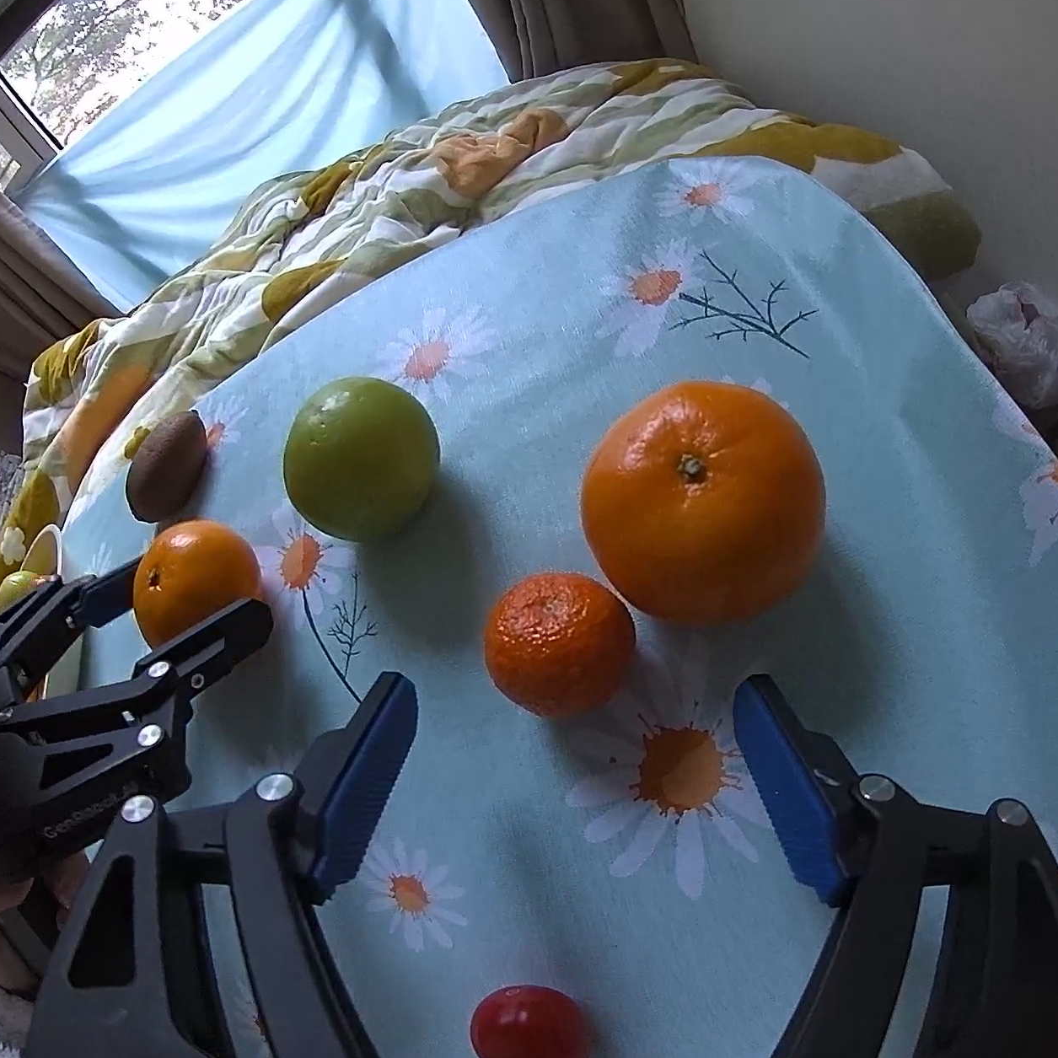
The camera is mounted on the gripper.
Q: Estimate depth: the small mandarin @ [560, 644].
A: 11.3 cm from the camera.
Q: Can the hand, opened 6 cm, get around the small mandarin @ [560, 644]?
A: Yes
